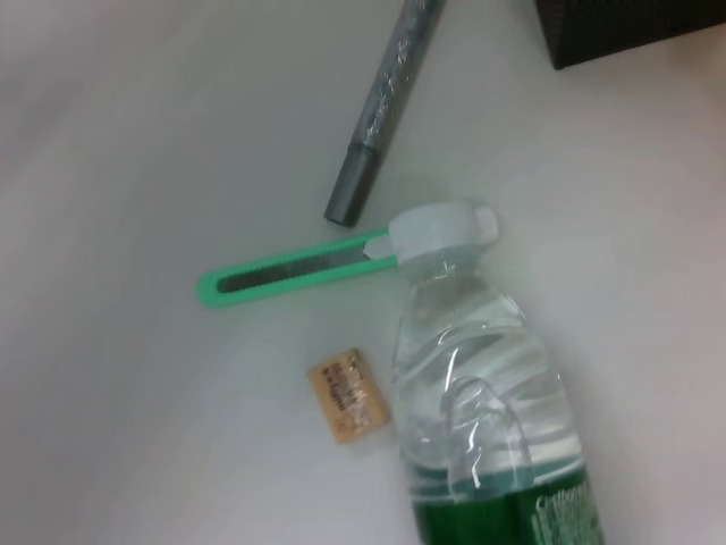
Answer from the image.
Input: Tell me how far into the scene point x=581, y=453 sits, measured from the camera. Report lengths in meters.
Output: Around 0.224 m
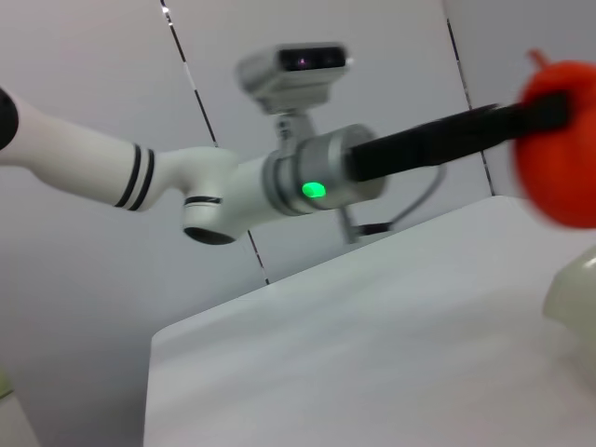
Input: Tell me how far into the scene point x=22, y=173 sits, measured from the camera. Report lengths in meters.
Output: Around 0.814 m
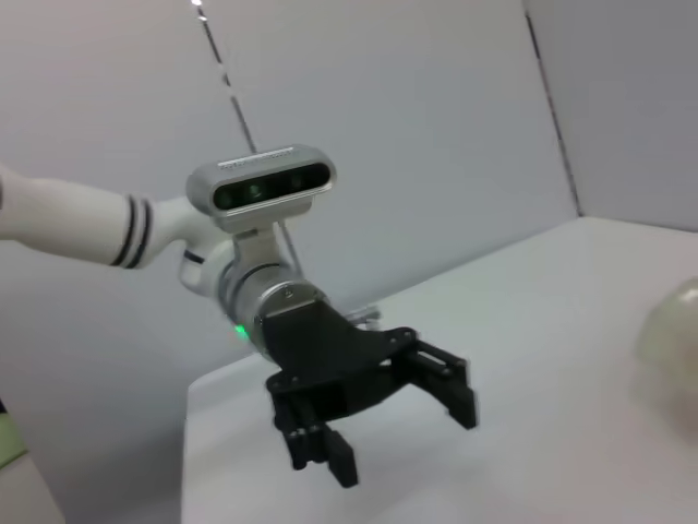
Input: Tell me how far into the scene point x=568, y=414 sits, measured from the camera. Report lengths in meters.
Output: Around 0.499 m
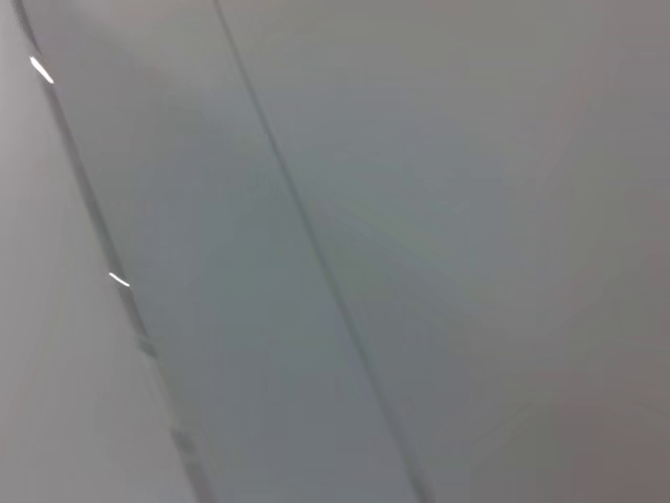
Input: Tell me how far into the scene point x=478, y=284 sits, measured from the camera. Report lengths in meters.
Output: Around 0.488 m
